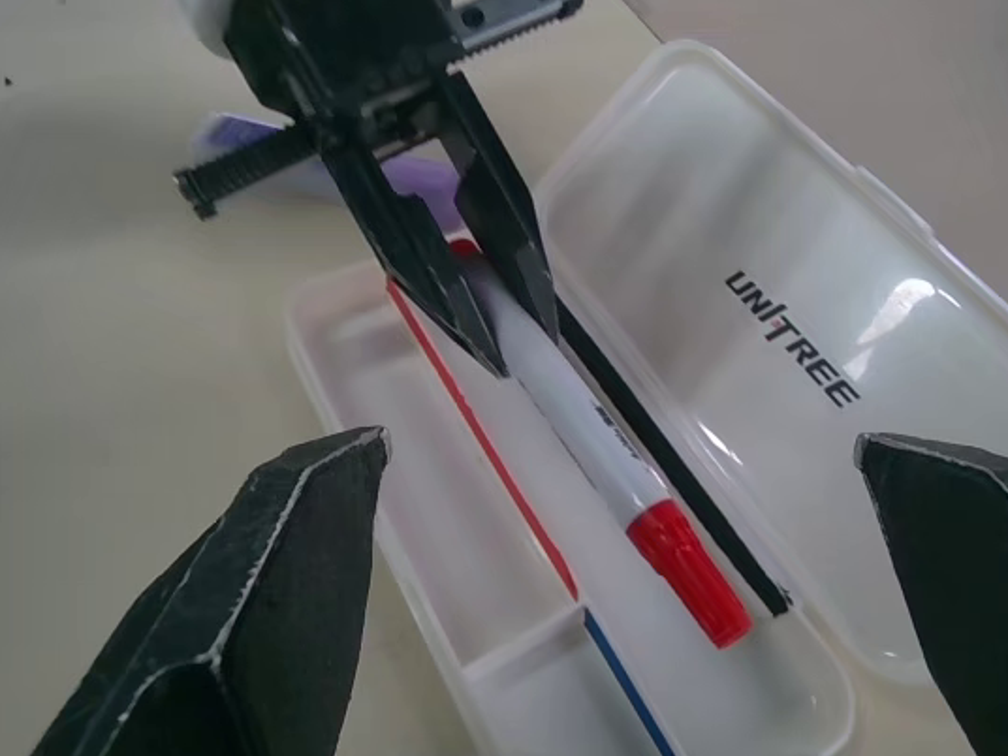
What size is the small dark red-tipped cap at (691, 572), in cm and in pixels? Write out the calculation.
True span ≈ 4.0 cm
Endpoints: (646, 512), (740, 637)
Apparent span = √((740 − 646)² + (637 − 512)²) = 156 px
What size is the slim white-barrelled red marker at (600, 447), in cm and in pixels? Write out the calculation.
True span ≈ 12.9 cm
Endpoints: (454, 243), (738, 638)
Apparent span = √((738 − 454)² + (638 − 243)²) = 486 px
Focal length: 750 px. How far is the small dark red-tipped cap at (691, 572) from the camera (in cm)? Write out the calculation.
Depth = focal length × true span / apparent span = 750 × 4.0 / 156 = 19.2 cm
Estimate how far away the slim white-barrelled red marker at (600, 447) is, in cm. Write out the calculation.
Depth = focal length × true span / apparent span = 750 × 12.9 / 486 = 19.9 cm
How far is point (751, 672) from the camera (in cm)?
20.2
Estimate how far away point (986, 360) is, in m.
0.19
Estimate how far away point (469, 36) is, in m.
0.18
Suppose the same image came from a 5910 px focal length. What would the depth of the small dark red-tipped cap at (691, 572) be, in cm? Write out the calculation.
Depth = focal length × true span / apparent span = 5910 × 4.0 / 156 = 151.5 cm
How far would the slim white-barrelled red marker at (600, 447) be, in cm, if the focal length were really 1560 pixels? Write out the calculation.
Depth = focal length × true span / apparent span = 1560 × 12.9 / 486 = 41.4 cm
